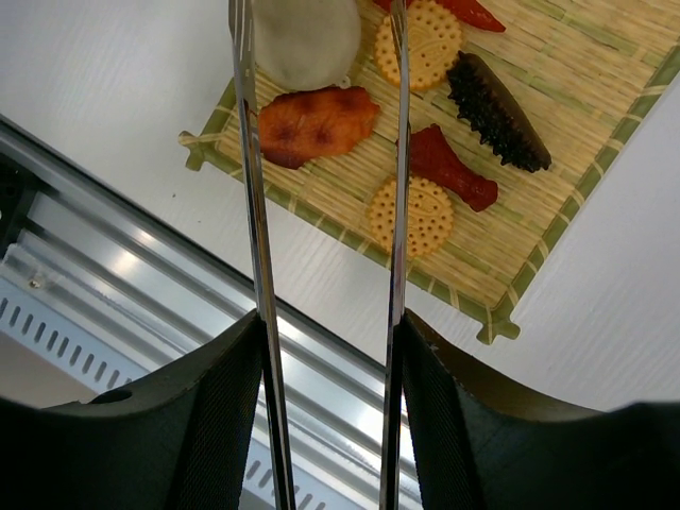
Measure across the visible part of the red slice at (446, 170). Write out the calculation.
Physical size ≈ 5.7 cm
Endpoints: (411, 136), (484, 208)
Size in pixels = √((484 - 411)² + (208 - 136)²) = 103 px
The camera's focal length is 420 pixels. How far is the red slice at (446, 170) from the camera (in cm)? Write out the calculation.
Depth = focal length × physical size / size in pixels = 420 × 5.7 / 103 = 23.2 cm
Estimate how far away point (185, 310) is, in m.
0.285
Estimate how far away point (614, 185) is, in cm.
23.5
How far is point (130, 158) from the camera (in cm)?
27.2
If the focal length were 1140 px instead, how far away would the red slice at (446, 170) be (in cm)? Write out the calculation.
Depth = focal length × physical size / size in pixels = 1140 × 5.7 / 103 = 63.1 cm
